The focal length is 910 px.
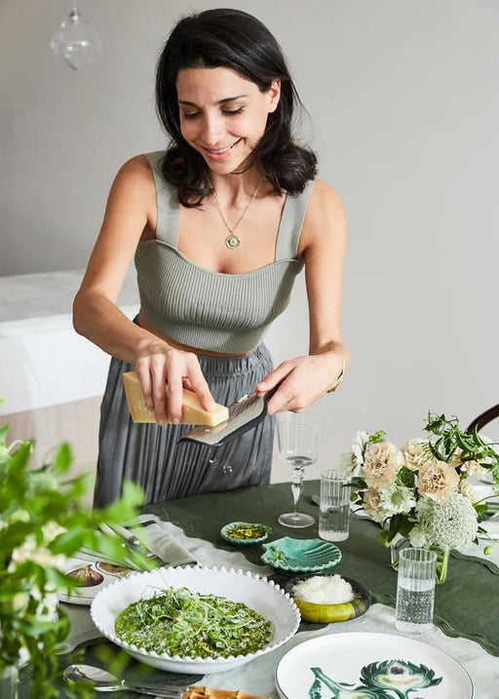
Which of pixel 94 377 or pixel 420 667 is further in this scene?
pixel 94 377

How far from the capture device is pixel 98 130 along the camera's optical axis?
4.52 metres

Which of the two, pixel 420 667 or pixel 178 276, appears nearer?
pixel 420 667

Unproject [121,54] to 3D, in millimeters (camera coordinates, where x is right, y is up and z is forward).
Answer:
(-612, 1411, 4367)

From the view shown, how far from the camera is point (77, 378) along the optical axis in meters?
3.29

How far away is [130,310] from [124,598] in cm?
216

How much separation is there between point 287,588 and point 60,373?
6.52 ft

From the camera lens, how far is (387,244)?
3.41 meters

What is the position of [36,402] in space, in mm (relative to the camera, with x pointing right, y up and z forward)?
(-743, -184, 3189)

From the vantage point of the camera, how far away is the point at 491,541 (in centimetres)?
170

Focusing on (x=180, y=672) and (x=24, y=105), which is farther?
(x=24, y=105)

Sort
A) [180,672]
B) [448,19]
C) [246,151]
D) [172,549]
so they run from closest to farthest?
1. [180,672]
2. [172,549]
3. [246,151]
4. [448,19]

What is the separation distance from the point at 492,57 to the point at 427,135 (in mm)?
342

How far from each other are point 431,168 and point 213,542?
6.53ft

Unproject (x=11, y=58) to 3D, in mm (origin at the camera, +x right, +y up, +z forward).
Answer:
(-1318, 1612, 5055)

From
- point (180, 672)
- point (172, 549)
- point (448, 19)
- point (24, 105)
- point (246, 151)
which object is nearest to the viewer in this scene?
point (180, 672)

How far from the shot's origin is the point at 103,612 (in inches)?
51.4

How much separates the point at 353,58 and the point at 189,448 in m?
1.93

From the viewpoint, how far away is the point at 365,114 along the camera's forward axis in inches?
133

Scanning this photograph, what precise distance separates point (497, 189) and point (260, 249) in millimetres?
1287

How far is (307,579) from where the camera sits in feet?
4.73

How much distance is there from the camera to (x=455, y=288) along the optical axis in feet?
10.7

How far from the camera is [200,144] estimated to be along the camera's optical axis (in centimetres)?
185
